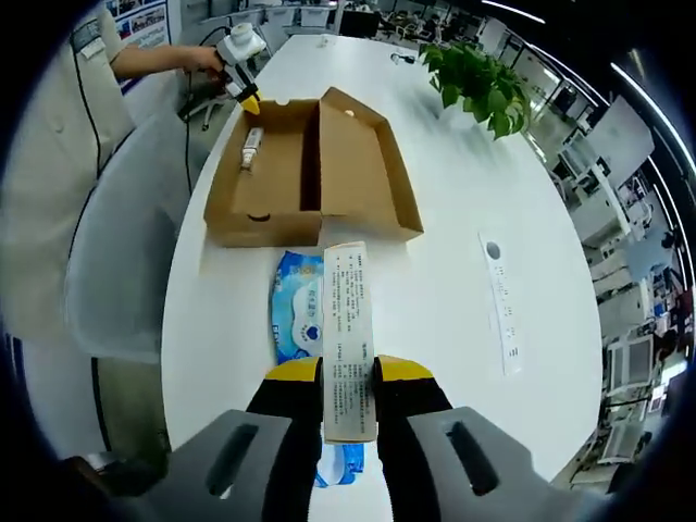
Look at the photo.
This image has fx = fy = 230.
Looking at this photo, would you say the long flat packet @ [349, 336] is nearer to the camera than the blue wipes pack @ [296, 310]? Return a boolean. True
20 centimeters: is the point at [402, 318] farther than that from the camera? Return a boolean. True
